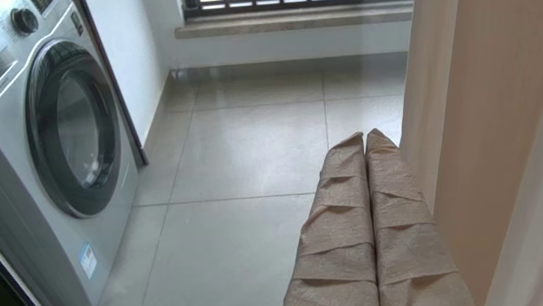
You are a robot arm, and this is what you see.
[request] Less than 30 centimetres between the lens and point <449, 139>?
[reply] no
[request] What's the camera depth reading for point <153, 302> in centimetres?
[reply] 135 centimetres
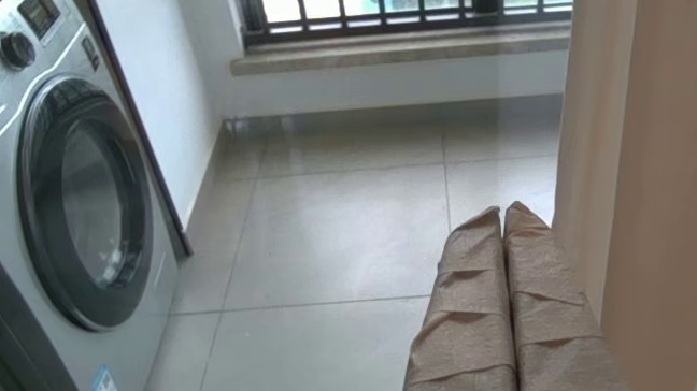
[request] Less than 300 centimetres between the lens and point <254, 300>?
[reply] yes
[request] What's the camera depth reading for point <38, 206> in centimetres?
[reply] 114 centimetres
